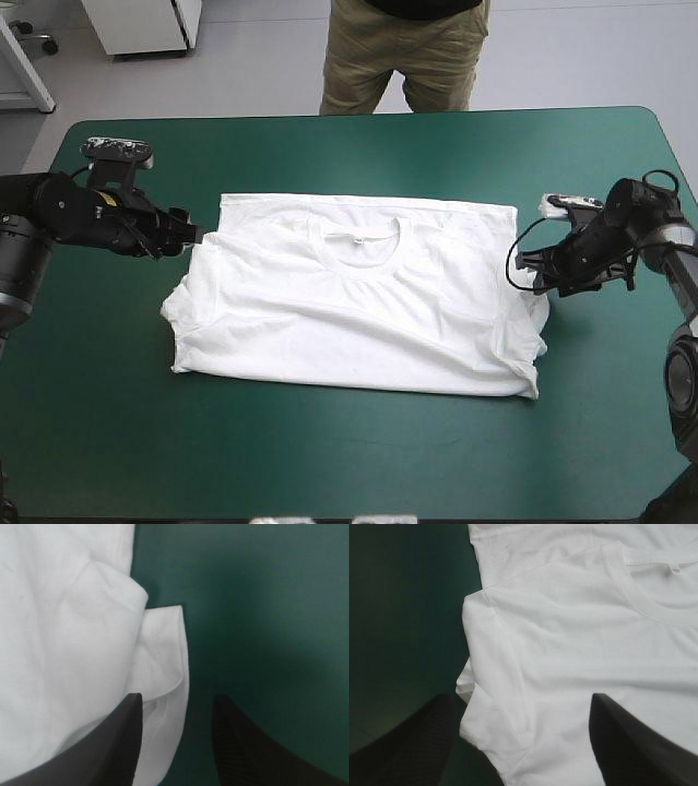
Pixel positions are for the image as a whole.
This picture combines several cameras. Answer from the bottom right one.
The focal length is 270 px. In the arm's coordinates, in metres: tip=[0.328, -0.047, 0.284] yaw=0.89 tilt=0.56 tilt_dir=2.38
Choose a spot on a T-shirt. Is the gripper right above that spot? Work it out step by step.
T-shirt: pixel (567, 649)
Going straight down, the gripper lands at: (516, 702)
Error right in the image ≈ 0.064 m
Error up in the image ≈ 0.059 m
Image right, in the arm's axes = (cos(yaw), sin(yaw)) = (cos(0.89), sin(0.89)) = (0.629, 0.777)
Image up, in the arm's axes = (-sin(yaw), cos(yaw)) = (-0.777, 0.629)
Move = error right × image right + error up × image up = 0.064 × (0.629, 0.777) + 0.059 × (-0.777, 0.629) = (-0.006, 0.087) m
Goal = tip + move = (0.328, -0.047) + (-0.006, 0.087) = (0.322, 0.040) m
Distance to move = √((-0.006)² + 0.087²) = 0.087 m
Lined up (within 0.02 m)? 0.087 ≥ 0.02, so no
